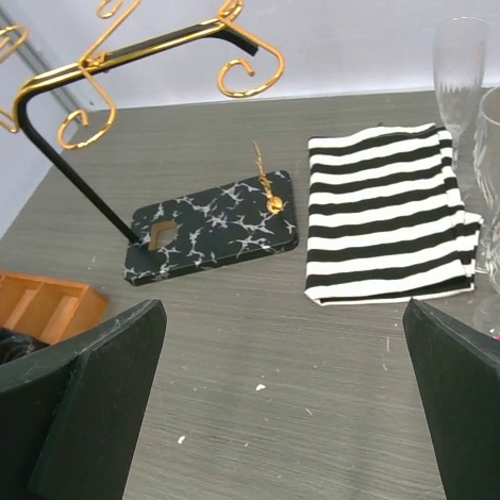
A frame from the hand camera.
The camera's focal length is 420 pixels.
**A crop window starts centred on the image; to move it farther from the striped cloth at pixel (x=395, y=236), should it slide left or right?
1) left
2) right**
1

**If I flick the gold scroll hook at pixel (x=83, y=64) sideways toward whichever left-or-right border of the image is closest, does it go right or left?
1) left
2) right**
1

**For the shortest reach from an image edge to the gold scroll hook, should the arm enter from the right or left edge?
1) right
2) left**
2

